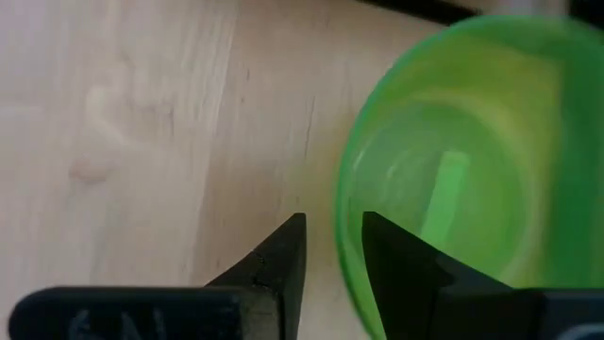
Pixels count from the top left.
Could you check if the spot at pixel (442,61) is closer to the camera than 5 centimetres? Return a boolean. False
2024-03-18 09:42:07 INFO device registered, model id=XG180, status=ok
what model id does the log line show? the log line shows model id XG180.
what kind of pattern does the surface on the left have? it has a streaky wood grain pattern.
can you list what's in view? a bowl, a small stick-like object, a wooden surface and a gripper
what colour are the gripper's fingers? the gripper's fingers are black.
